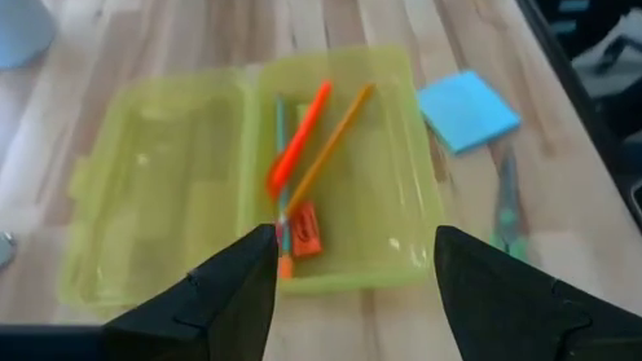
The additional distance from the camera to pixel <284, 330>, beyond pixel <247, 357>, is 8.6 inches.
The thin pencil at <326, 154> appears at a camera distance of 14.2 inches.
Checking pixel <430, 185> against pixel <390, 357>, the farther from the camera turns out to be pixel <430, 185>.
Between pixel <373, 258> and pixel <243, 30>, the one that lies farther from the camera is pixel <243, 30>.
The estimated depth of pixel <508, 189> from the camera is 13.6 inches.
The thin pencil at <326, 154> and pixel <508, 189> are 6.0 inches apart.
